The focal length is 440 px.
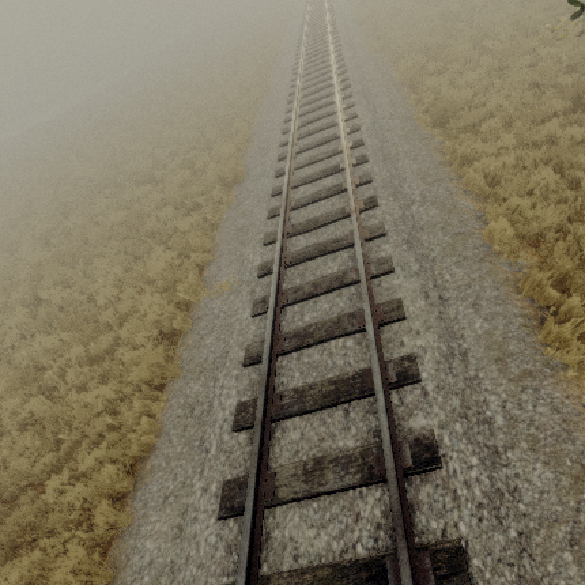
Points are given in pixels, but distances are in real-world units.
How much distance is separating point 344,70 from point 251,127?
4.35m

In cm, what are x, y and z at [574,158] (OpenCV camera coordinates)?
(512, -243, 730)

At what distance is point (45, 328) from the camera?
1181cm

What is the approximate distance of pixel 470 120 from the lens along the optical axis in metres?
9.97

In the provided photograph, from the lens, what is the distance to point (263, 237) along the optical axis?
9412 mm

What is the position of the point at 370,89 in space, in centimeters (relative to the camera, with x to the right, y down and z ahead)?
(271, -695, 1451)

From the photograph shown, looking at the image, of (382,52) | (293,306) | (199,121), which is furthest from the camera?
(199,121)

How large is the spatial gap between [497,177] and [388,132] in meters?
3.95

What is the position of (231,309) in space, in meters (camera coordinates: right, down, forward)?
(-1.06, 0.30, 8.17)

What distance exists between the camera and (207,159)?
16084 mm

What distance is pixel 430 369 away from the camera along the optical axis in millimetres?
5113

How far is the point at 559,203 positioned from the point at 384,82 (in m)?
9.39

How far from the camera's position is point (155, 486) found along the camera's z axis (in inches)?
233

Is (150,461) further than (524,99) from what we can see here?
No

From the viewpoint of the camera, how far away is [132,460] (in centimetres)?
678

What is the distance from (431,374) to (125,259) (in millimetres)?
9923

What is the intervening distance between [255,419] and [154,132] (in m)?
22.1

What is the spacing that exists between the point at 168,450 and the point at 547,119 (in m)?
10.0

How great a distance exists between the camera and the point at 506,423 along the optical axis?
4.38 metres

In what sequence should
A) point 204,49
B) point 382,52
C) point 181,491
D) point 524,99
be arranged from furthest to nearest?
1. point 204,49
2. point 382,52
3. point 524,99
4. point 181,491

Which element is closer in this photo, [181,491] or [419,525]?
[419,525]

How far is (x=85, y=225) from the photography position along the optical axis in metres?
16.5

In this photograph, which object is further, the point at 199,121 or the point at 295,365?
the point at 199,121
